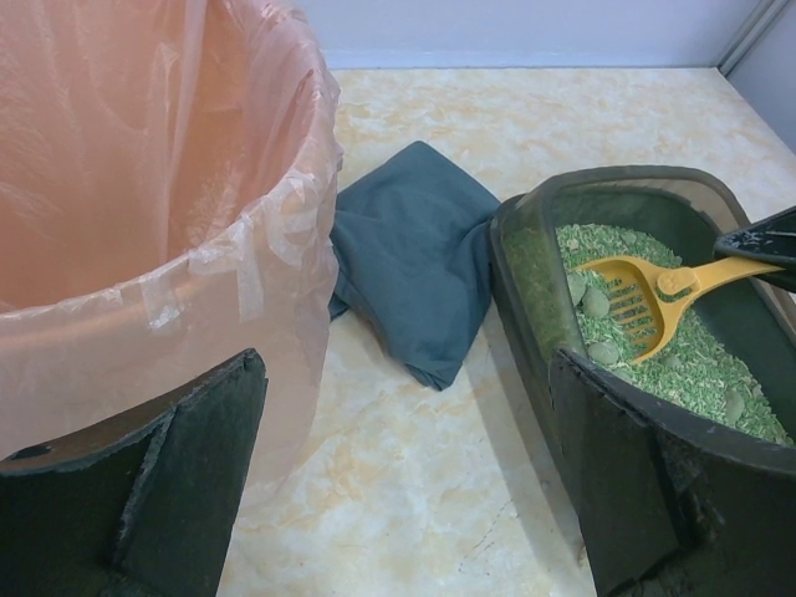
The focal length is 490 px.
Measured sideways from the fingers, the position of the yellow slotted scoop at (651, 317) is 0.210 m to the right.
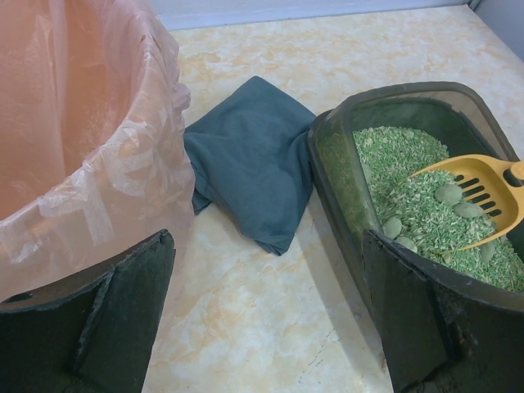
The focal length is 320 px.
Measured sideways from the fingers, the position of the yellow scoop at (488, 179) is 0.247 m to the right.
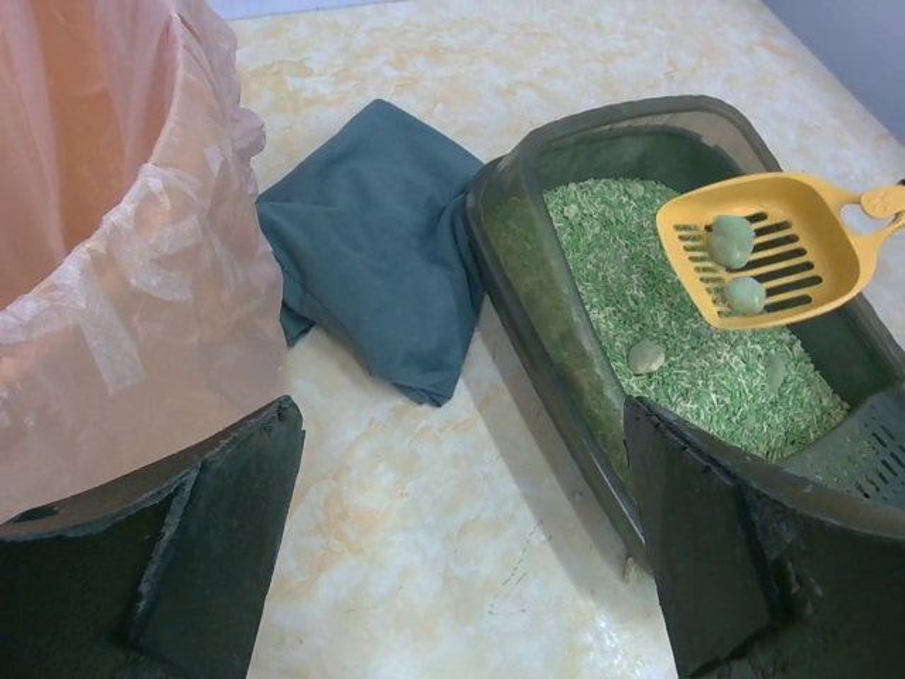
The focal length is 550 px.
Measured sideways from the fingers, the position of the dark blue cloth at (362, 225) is 0.074 m to the left.
